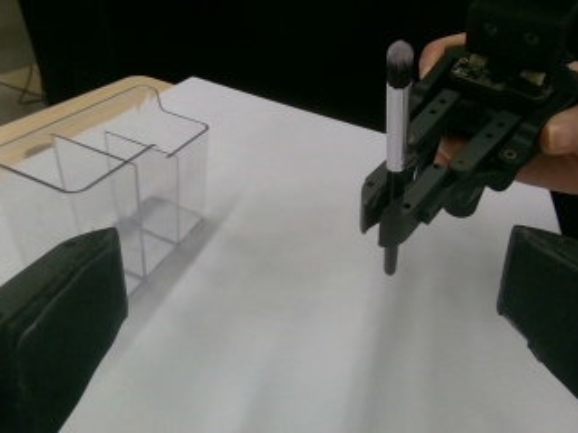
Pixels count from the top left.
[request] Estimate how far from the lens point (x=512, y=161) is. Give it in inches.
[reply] 6.8 inches
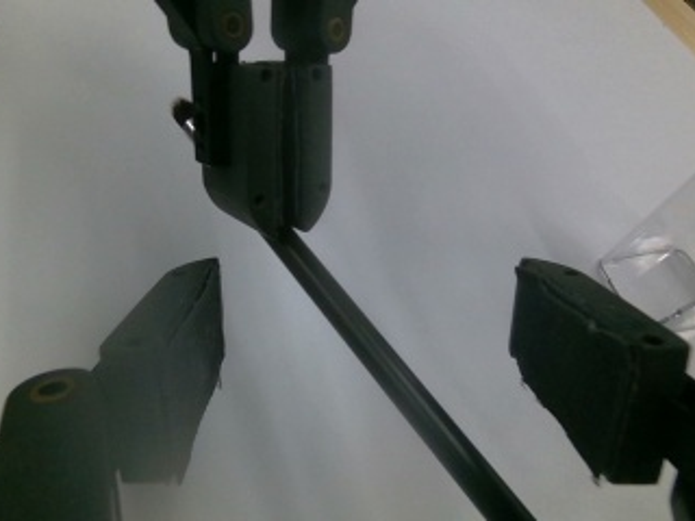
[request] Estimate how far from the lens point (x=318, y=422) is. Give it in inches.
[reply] 7.2 inches
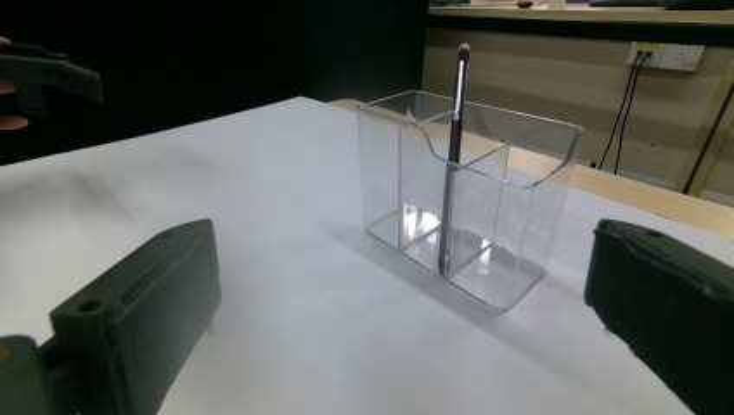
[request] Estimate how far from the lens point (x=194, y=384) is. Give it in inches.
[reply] 7.4 inches
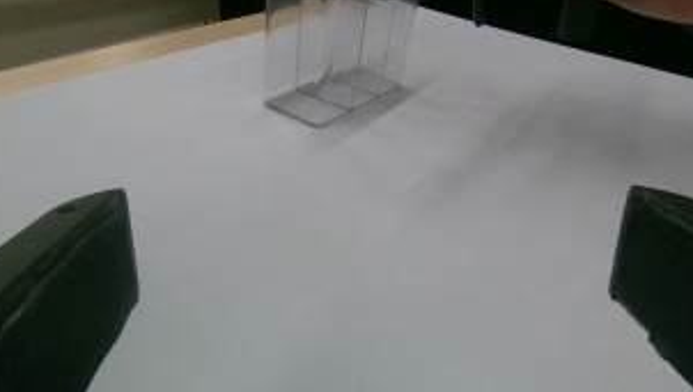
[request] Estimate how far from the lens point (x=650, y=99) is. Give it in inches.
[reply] 19.6 inches
